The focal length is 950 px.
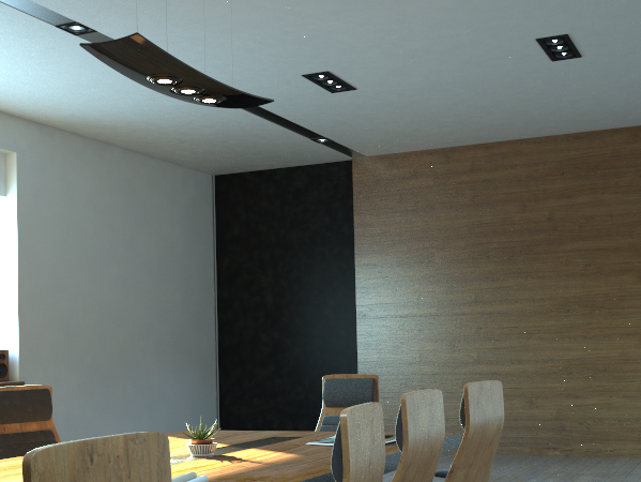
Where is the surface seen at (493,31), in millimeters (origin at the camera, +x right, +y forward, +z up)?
(1348, 7446, 1618)

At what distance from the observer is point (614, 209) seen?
10674 millimetres

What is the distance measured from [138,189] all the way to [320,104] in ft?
10.1

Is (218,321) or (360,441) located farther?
(218,321)

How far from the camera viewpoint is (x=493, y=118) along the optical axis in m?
10.2

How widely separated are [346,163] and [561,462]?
464cm

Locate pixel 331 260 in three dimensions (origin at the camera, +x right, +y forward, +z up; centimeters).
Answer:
(14, 1224, -26)

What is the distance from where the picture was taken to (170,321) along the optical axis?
1194cm

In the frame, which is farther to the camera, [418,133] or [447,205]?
[447,205]

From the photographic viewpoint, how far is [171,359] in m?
11.9

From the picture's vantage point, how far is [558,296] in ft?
35.6

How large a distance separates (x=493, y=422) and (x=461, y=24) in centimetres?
396

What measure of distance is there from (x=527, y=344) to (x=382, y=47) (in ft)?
15.1

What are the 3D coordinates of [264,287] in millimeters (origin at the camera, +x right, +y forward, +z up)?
(-737, 12619, -622)

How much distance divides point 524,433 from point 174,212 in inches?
203

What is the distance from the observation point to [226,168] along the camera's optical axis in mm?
12671

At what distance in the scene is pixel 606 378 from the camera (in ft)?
34.5

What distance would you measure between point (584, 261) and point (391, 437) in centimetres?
661

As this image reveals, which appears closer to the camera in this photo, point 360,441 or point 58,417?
point 360,441

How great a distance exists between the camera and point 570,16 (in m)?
7.14

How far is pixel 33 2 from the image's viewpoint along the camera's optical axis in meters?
6.73

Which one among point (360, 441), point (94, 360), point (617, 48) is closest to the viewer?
point (360, 441)

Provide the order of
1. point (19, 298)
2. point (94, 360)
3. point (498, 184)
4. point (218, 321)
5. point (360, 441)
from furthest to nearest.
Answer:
point (218, 321), point (498, 184), point (94, 360), point (19, 298), point (360, 441)
